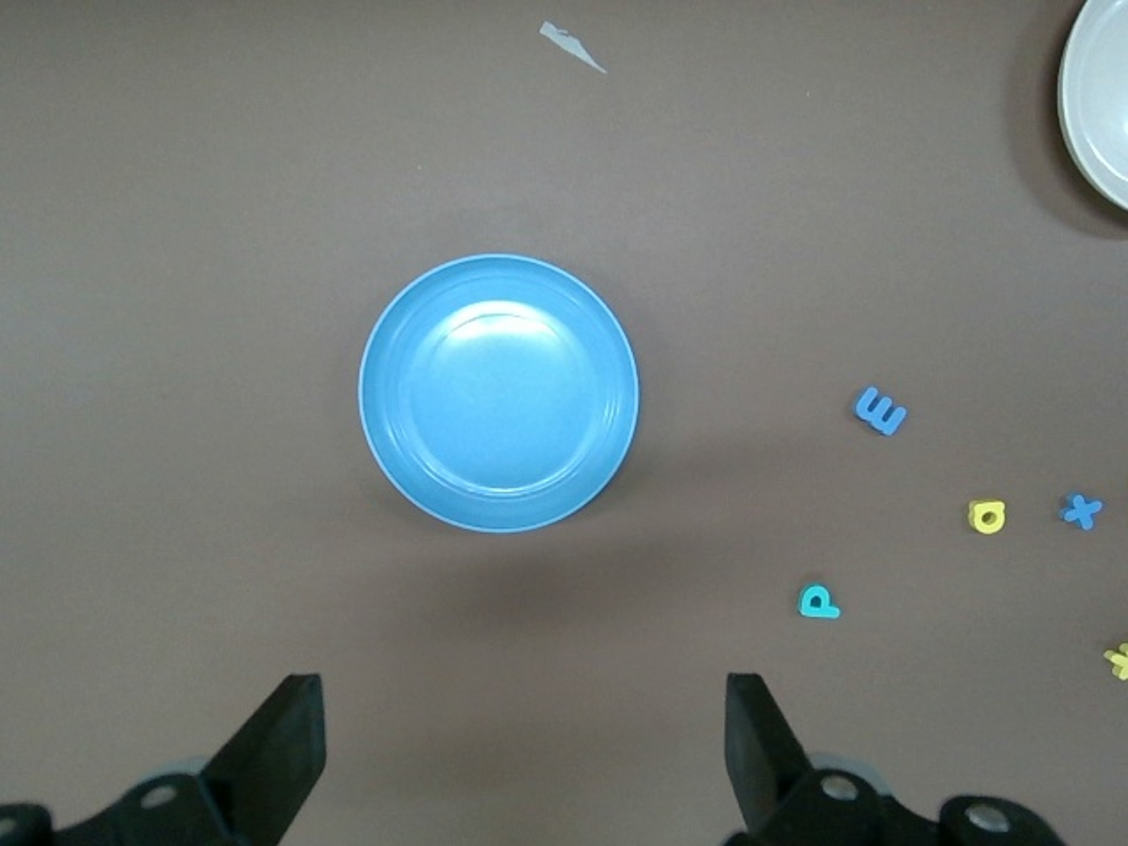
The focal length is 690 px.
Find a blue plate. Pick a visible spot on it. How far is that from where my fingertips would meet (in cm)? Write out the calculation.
Where the fingertips would meet: at (526, 689), depth ≈ 16.4 cm
Blue plate: at (499, 378), depth ≈ 49.7 cm
Forward = object depth - fingertip depth = 49.7 - 16.4 = 33.3 cm
Right of the fingertips ≈ -4.0 cm
Down from the fingertips ≈ -10.1 cm
Total distance = √(forward² + right² + down²) = √(33.3² + (-4.0)² + (-10.1)²) = 35.0 cm
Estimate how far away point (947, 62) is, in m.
0.482
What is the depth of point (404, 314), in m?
0.476
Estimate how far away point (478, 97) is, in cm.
47.7
